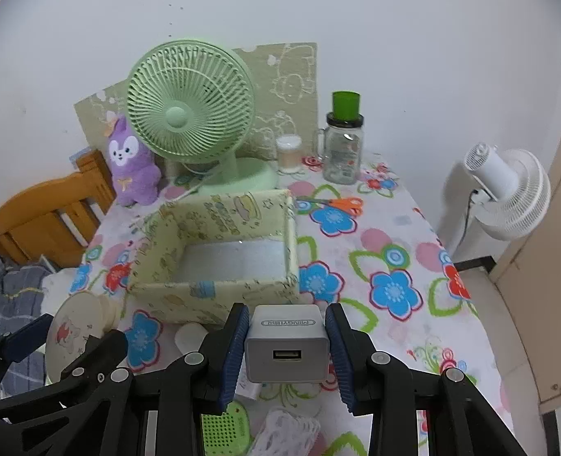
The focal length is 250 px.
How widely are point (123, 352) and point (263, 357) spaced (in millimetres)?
88

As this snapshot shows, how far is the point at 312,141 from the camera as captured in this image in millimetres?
590

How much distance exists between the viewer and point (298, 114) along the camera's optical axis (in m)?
0.541

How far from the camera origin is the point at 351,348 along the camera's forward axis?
78 mm

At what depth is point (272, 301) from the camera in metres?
0.254

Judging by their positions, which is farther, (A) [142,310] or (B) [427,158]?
(B) [427,158]

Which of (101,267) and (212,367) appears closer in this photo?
(212,367)

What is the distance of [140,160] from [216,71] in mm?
307

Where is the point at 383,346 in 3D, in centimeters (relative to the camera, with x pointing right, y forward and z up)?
(12.6, 26.5, -14.4)

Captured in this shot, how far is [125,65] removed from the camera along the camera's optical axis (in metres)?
0.395

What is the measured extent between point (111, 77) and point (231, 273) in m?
0.526

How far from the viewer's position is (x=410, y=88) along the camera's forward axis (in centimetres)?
49.3

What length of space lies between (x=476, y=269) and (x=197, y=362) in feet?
5.122

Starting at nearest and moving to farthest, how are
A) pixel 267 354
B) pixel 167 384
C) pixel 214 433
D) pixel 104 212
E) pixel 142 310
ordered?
pixel 167 384 < pixel 267 354 < pixel 214 433 < pixel 142 310 < pixel 104 212

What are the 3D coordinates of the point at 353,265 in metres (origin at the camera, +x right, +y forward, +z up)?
(0.108, 0.360, -0.054)

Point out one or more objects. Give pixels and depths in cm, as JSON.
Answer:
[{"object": "white USB charger", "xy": [287, 345], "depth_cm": 9.4}]

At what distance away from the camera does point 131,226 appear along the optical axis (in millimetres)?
480

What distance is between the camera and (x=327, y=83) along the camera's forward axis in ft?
1.613
